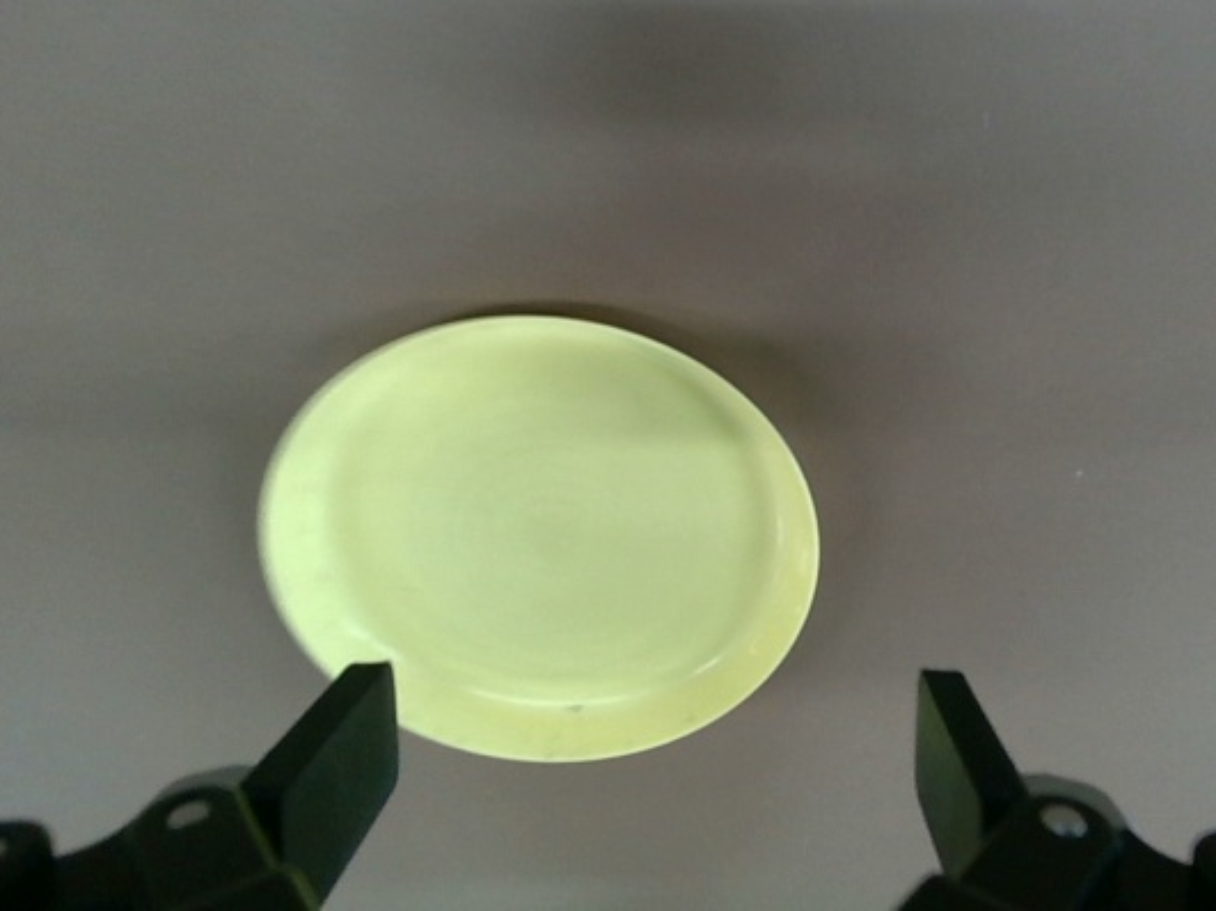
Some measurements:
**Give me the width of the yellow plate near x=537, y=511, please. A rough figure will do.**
19 centimetres

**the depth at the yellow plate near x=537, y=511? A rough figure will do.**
31 centimetres

